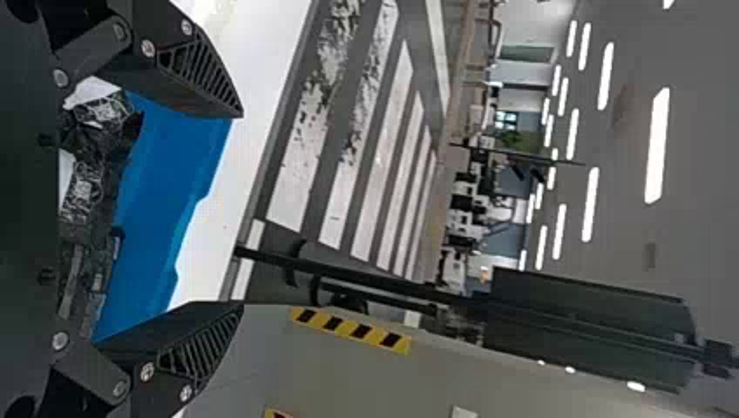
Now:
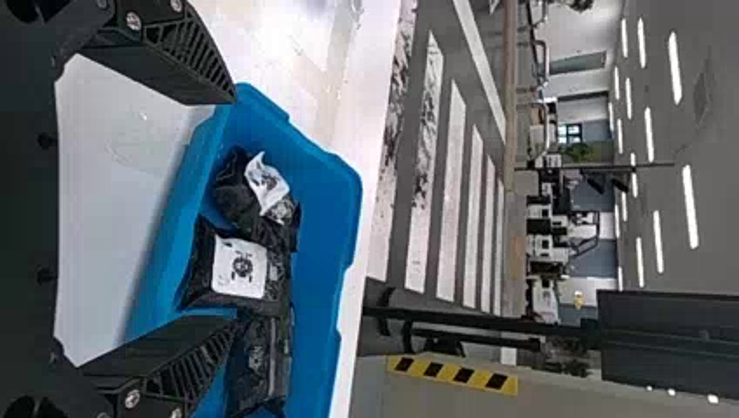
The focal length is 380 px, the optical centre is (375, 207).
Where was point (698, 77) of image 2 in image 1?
[621, 89]
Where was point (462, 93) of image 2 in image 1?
[412, 57]
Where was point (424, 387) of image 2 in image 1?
[323, 339]
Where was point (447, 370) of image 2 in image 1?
[346, 325]
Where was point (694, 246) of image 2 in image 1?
[586, 240]
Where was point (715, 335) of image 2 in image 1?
[581, 317]
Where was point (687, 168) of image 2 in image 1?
[595, 169]
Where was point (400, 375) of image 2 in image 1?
[300, 325]
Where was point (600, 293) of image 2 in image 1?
[496, 270]
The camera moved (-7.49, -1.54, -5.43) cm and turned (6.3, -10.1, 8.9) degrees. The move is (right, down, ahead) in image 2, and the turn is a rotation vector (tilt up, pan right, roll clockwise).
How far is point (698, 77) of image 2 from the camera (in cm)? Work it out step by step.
Same point in image 1: (621, 89)
Lens distortion: small
Without the rotation = (621, 89) rotated by (-6.3, 10.1, -8.9) degrees = (696, 75)
Disparity in x = 696 - 698 = -2 px, too small to triangulate
Depth by eye ≈ 524.1 cm
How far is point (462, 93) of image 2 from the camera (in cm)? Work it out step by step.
Same point in image 1: (412, 57)
Lens distortion: small
Without the rotation = (412, 57) rotated by (-6.3, 10.1, -8.9) degrees = (458, 91)
Disparity in x = 458 - 462 = -4 px, too small to triangulate
Depth by eye ≈ 425.7 cm
